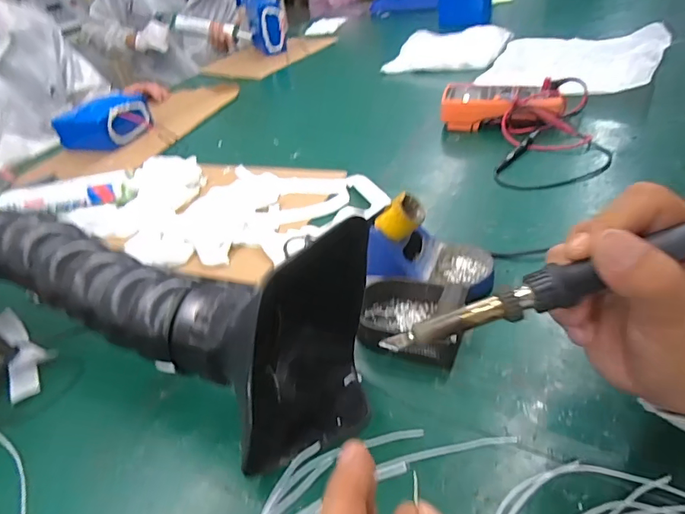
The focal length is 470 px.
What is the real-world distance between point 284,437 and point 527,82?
0.800m

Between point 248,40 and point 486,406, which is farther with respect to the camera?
point 248,40

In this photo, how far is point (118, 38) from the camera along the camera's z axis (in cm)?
143.2

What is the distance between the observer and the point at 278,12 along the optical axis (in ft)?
4.094

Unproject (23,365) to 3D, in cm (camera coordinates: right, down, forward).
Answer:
(-32.2, 11.0, 45.9)

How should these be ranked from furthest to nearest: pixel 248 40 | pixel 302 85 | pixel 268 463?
1. pixel 248 40
2. pixel 302 85
3. pixel 268 463

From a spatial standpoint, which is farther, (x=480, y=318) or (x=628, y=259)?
(x=480, y=318)

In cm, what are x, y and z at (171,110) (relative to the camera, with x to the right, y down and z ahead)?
(-40.6, -34.7, 109.3)

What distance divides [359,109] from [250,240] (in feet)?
2.915

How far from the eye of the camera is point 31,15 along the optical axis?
1102mm

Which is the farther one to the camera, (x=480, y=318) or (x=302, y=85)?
(x=302, y=85)

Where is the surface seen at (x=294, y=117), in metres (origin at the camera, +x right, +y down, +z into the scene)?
(-0.133, -0.385, 1.277)

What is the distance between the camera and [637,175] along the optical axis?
594mm

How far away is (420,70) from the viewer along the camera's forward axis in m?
1.035

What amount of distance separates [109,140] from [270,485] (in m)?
0.802

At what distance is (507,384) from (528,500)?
92 mm

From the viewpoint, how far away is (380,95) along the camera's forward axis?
1.350 meters

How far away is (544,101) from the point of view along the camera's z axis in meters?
0.712

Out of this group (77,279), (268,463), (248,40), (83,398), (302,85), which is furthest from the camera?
(248,40)

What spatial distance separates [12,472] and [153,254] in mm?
273

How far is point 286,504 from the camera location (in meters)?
0.320

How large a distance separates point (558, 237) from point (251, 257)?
349 millimetres

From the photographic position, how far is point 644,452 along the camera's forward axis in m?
0.316
